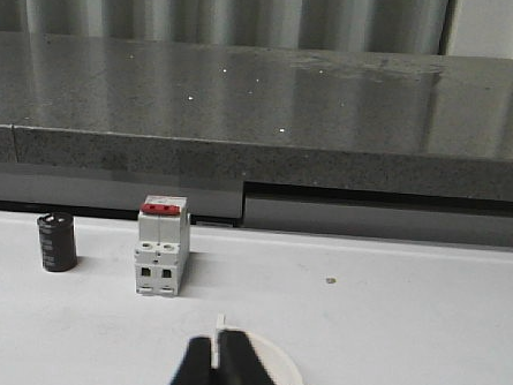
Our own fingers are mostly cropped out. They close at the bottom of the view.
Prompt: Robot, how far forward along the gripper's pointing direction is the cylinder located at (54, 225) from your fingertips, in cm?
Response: About 36.1cm

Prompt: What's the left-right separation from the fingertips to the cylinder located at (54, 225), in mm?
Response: 144mm to the left

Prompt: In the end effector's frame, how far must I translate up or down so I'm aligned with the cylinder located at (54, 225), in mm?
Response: 103mm down

